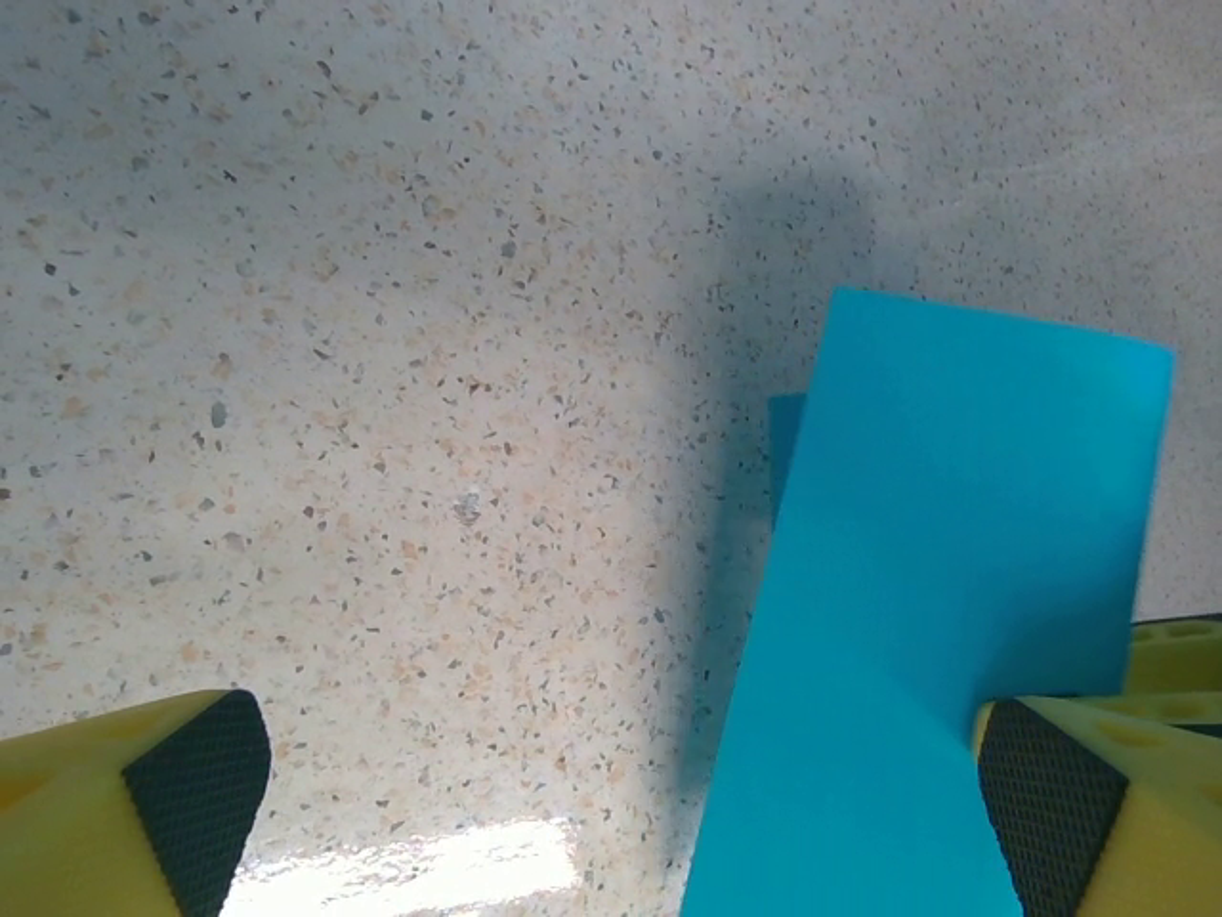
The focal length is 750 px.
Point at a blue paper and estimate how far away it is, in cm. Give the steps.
Location: (961, 526)
Edge pixels: (760, 592), (1120, 677)
Size in pixels = sqrt((1120 - 760)**2 + (677 - 592)**2) = 370 px
True size ~ 8.6 cm
Depth = focal length * true size / size in pixels = 750 * 8.6 / 370 = 17.4 cm
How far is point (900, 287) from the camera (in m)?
0.298
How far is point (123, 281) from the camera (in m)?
0.155
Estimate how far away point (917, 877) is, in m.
0.178
